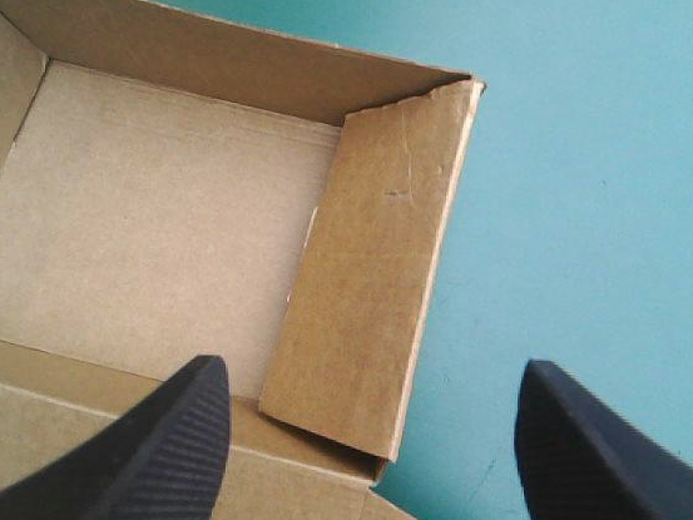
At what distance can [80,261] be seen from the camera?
37.9cm

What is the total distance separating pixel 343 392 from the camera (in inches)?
11.20

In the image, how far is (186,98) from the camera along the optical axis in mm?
400

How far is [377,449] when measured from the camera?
0.832 ft

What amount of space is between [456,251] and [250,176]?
0.137 metres

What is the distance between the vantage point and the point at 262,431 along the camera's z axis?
0.938 feet

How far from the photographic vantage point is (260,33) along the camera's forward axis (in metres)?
0.301

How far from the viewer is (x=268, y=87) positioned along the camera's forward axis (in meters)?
0.361

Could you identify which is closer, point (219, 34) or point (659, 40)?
point (219, 34)

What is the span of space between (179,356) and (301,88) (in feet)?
0.558

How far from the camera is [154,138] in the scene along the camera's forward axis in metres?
0.395

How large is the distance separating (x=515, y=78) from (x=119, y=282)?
0.280m

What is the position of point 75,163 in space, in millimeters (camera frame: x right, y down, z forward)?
(-168, -60, 392)

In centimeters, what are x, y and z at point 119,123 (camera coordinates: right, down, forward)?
(-14.4, -8.7, 39.7)

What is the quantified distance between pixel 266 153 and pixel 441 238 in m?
0.162

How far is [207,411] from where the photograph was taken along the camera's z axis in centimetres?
10.8

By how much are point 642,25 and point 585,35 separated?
3.8cm

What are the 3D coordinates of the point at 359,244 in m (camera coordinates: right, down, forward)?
(0.006, -0.008, 0.318)

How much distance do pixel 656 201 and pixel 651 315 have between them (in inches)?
2.81
